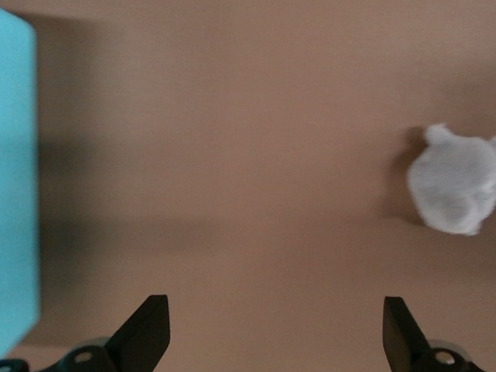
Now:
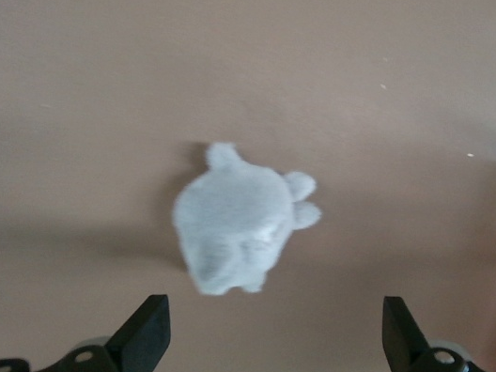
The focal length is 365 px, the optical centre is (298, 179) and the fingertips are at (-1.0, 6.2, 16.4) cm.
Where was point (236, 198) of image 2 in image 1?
[461, 164]
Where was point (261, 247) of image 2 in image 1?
[487, 197]
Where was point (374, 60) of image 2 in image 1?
out of view
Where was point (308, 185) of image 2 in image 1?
out of view
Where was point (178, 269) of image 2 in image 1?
[416, 224]
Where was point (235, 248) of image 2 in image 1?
[470, 199]
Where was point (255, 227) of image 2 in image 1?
[481, 183]
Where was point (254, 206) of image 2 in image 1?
[476, 167]
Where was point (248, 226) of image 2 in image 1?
[475, 182]
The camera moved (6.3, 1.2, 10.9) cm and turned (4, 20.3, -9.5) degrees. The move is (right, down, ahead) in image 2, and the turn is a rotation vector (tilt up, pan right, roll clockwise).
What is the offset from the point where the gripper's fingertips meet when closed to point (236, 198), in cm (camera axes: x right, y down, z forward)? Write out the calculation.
Match in image 1: (461, 164)
Lens distortion: small
Corrected for the turn = (461, 164) rotated by (-4, -20.3, 9.5) degrees = (321, 204)
Parallax in x = 321 - 236 = 85 px
Pixels from centre = 321 - 298 = 23 px
Depth = (focal length × move right - pixels from centre × move ahead) / parallax = (365 × 6.3 - 23 × 10.9) / 85 = (2299.5 - 250.7) / 85 = 2048.8 / 85 = 24.1 cm
Right of the camera = (x - centre x) × depth / focal length = (236 - 298) × 24.1 / 365 = -4.1 cm
Down from the camera = (y - centre y) × depth / focal length = (198 - 179) × 24.1 / 365 = 1.3 cm
Offset = (right, down, depth) - fingertips = (-4.1, 1.3, 24.1) - (-1.0, 6.2, 16.4) = (-3.1, -4.9, 7.7) cm
Is that point where the fingertips would close? no
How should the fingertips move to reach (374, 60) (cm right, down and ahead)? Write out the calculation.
Match in image 1: out of view, so can't triangulate
Depth by eye ≈ 33.0 cm
Right of the camera = (x - centre x) × depth / focal length = (374 - 298) × 33.0 / 365 = 6.9 cm
Down from the camera = (y - centre y) × depth / focal length = (60 - 179) × 33.0 / 365 = -10.8 cm
Offset = (right, down, depth) - fingertips = (6.9, -10.8, 33.0) - (-1.0, 6.2, 16.4) = (7.9, -17.0, 16.6) cm
Is that point where the fingertips would close? no
